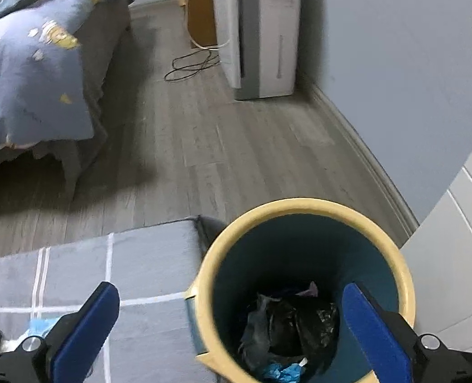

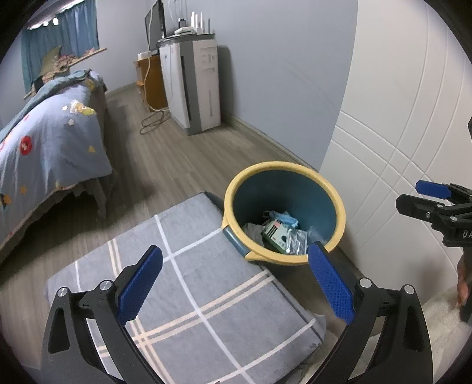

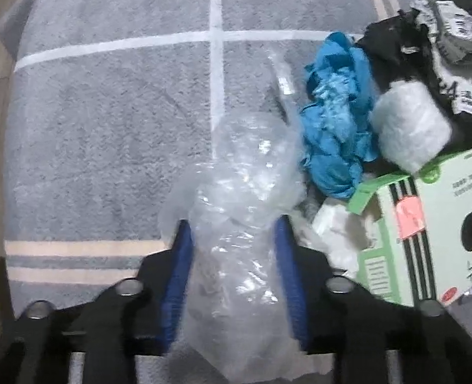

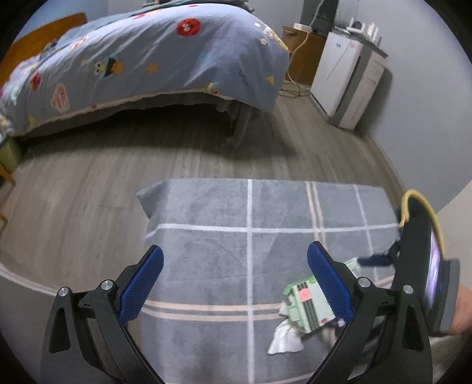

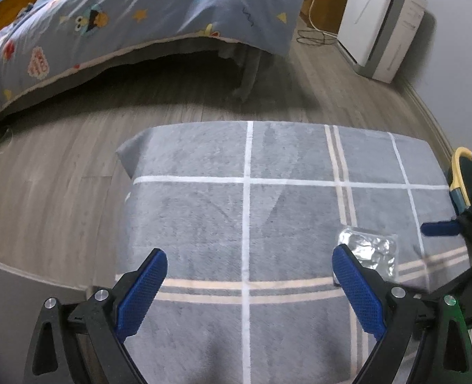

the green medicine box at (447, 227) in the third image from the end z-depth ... 4.7 inches
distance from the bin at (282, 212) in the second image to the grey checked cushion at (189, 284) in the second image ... 14.2 inches
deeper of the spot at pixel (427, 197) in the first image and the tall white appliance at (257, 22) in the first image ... the tall white appliance at (257, 22) in the first image
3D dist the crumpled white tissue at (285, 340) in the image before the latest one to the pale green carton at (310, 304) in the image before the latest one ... 2.4 inches
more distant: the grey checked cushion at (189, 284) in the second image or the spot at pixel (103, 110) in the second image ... the spot at pixel (103, 110) in the second image
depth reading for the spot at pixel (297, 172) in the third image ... 5.2 inches
